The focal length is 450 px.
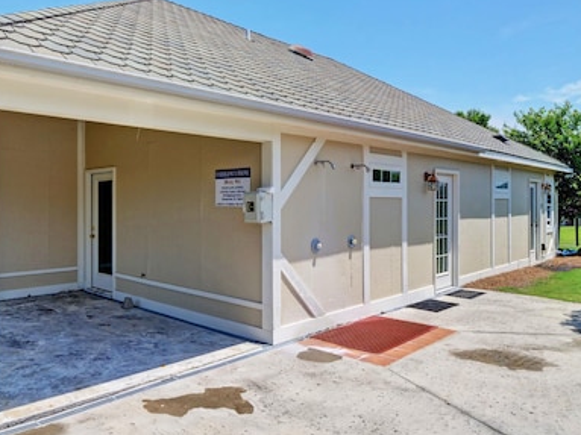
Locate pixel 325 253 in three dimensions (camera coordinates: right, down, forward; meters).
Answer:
(0.47, 0.52, 6.67)

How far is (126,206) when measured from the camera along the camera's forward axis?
7811mm

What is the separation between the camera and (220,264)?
20.7 feet

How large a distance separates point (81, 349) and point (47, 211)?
4.26 meters

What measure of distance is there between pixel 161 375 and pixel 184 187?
3.05 metres

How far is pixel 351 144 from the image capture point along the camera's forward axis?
7171 mm

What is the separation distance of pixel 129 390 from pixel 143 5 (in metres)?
6.86

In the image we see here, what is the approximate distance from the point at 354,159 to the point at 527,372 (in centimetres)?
360

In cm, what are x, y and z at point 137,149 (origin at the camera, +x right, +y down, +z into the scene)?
(-270, -120, 758)

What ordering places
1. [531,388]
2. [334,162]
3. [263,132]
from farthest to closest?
1. [334,162]
2. [263,132]
3. [531,388]

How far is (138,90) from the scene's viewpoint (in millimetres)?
3917

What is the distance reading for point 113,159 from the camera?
8.13 metres

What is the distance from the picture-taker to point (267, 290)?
5.78 m

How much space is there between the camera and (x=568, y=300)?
9217 mm

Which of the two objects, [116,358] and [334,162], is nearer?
[116,358]

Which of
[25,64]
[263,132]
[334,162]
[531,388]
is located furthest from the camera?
[334,162]

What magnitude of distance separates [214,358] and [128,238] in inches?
138

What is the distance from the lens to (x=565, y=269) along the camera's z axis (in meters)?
13.7

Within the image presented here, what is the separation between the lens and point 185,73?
4.67 metres

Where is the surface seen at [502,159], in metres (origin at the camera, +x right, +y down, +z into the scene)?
(5.13, -1.44, 11.82)

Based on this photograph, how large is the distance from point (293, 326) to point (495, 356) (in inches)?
94.6

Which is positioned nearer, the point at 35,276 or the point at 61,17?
the point at 61,17

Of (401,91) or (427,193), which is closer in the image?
(427,193)
